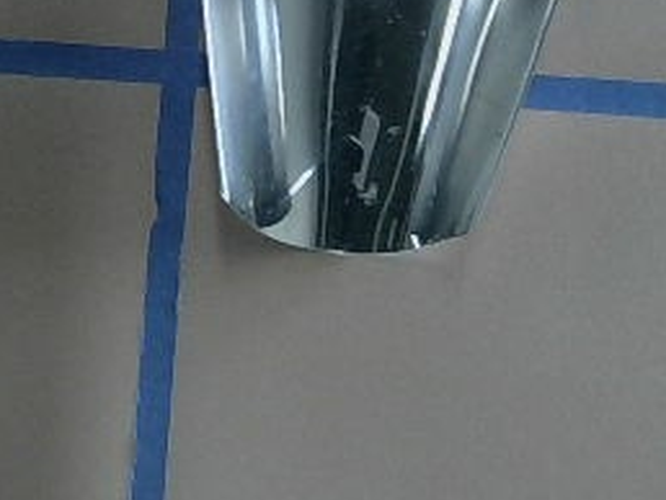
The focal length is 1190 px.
Measured from the camera, the spot at <584, 132> is 34.9 centimeters away.
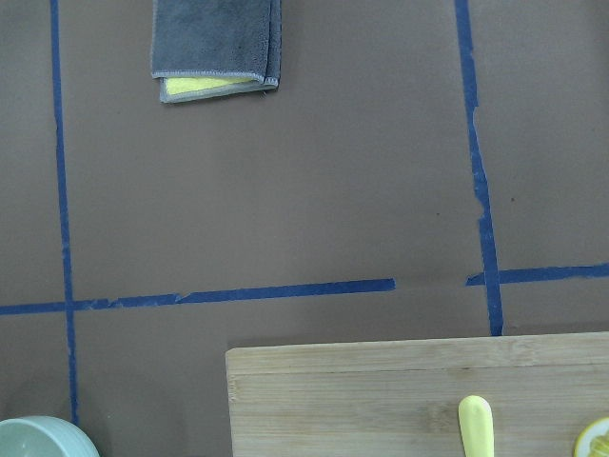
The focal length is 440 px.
Measured from the camera, the spot at <45, 402> is 44.7 centimeters away.
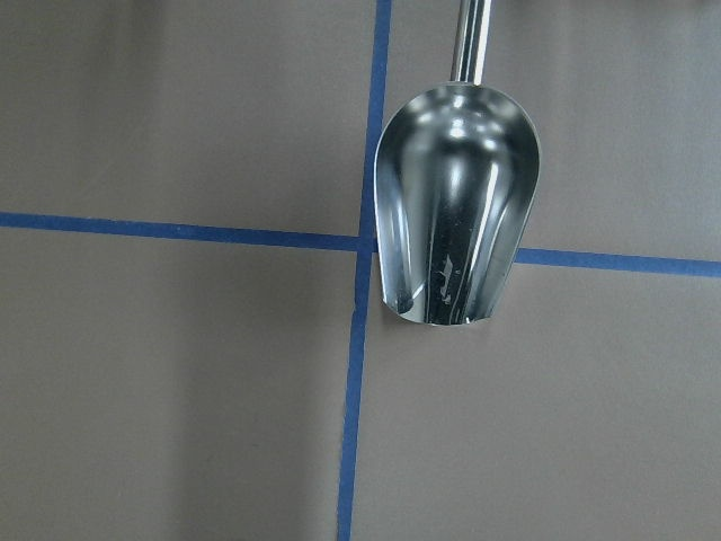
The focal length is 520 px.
Measured from the camera, the spot at <553, 122> is 34.3 centimeters away.
